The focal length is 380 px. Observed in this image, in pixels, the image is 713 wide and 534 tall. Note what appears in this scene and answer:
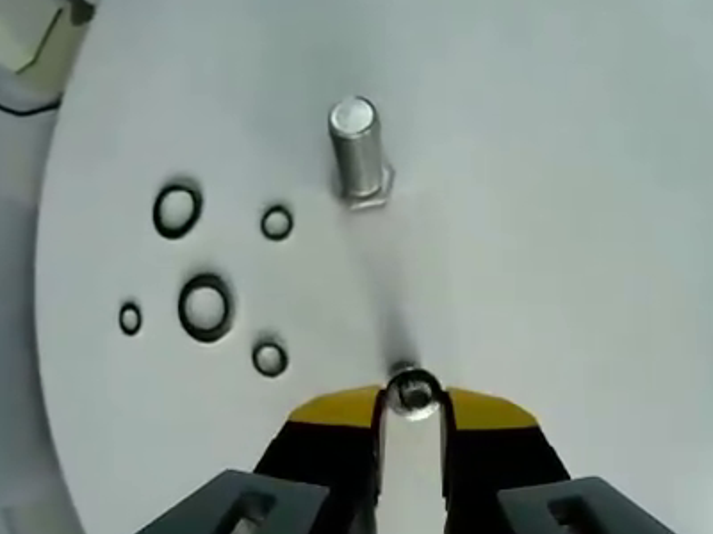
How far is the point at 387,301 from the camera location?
18.2 centimetres

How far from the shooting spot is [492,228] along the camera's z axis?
18.4 centimetres

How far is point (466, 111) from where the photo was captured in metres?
0.197

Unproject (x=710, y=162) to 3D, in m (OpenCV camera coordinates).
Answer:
(0.260, -0.069, 0.179)

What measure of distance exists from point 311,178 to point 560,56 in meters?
0.189

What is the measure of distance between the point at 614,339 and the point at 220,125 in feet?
0.847

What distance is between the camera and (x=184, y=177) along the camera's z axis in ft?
0.664

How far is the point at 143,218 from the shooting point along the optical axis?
7.89 inches

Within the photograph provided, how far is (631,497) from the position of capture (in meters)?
0.149

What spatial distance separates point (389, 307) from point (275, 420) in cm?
8.2

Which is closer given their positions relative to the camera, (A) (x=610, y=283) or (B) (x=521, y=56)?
(A) (x=610, y=283)

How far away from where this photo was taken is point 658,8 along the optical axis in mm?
208

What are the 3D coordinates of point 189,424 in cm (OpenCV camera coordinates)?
(-9.1, 8.6, 17.8)

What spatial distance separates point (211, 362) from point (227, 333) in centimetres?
1.8

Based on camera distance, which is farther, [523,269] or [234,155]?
[234,155]

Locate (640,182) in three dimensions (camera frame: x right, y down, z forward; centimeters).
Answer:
(17.5, -4.9, 18.2)

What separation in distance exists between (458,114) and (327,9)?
0.125 meters

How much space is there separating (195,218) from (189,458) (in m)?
0.134

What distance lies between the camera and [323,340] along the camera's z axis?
18.1 cm

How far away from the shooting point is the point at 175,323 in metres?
0.188

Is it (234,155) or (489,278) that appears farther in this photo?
(234,155)
